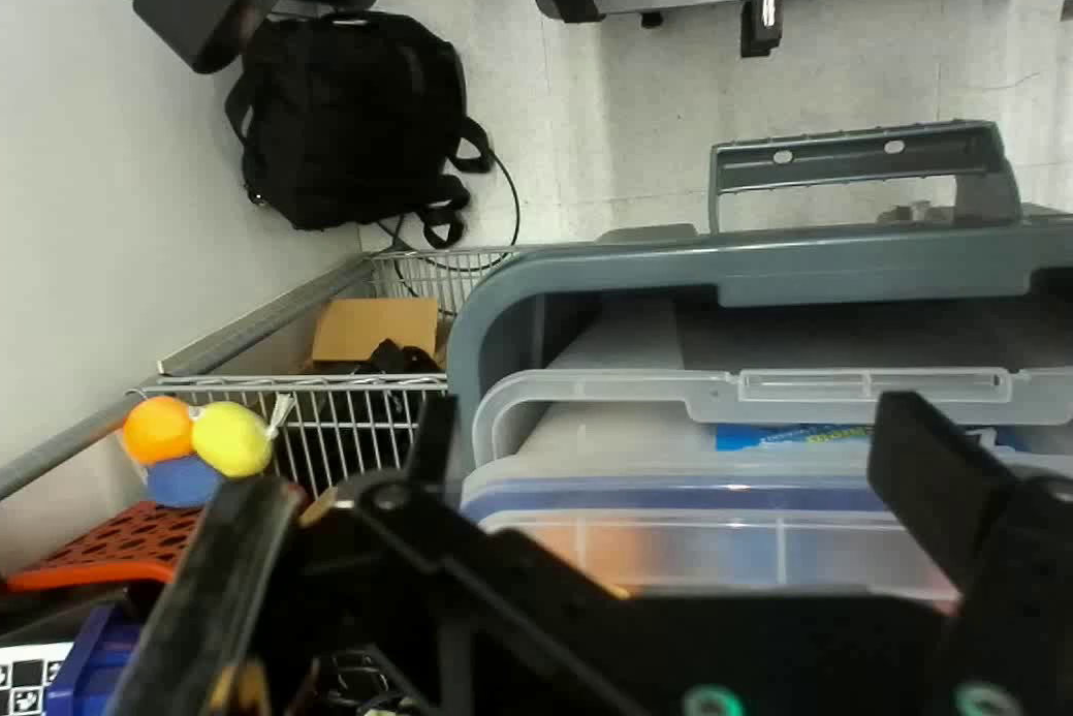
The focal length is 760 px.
[INFO] width (the black bag at (350, 89)) (centimeters): 45
[INFO] the black bag at (350, 89) depth (from camera) (centimeters): 111
